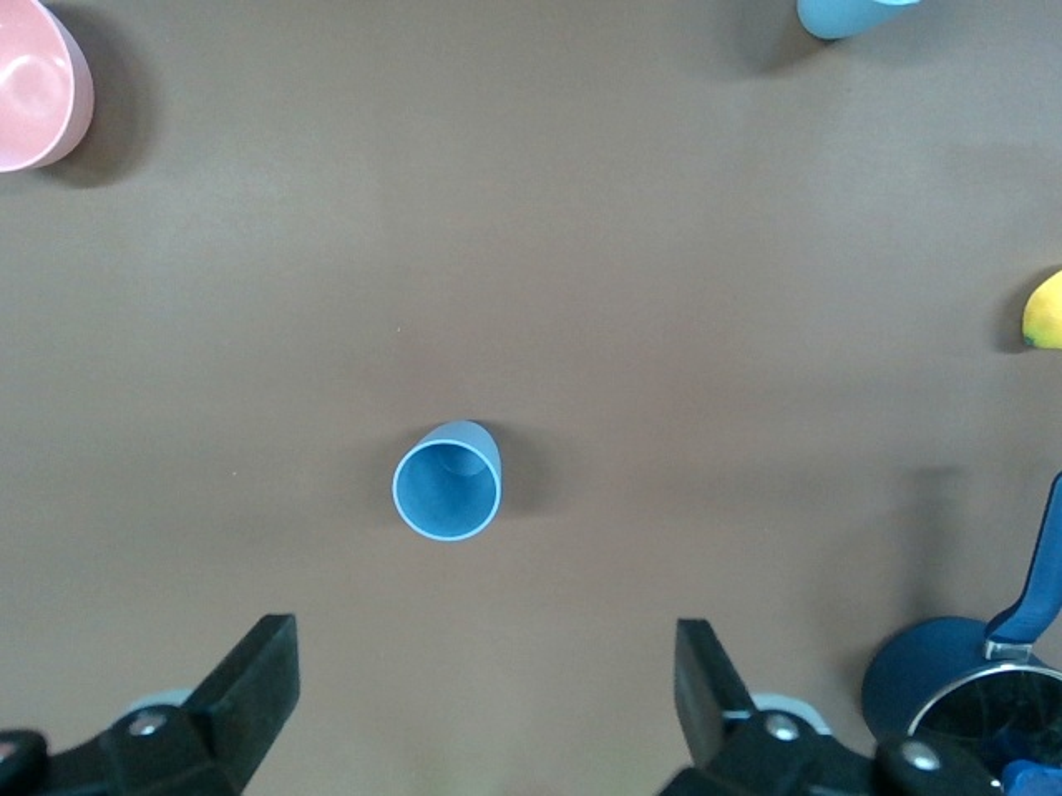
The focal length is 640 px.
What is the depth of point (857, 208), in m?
0.518
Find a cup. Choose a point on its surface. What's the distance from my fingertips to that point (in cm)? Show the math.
Where the fingertips would meet: pixel (492, 634), depth ≈ 16.4 cm
Cup: pixel (448, 480), depth ≈ 56.4 cm
Ahead = object depth − fingertip depth = 56.4 − 16.4 = 40.0 cm
Right of the fingertips ≈ -6.5 cm
Down from the fingertips ≈ 1.0 cm
Distance = √(ahead² + right² + down²) = √(40.0² + (-6.5)² + 1.0²) = 40.5 cm
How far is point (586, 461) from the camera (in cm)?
57.0
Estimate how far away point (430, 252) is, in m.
0.534
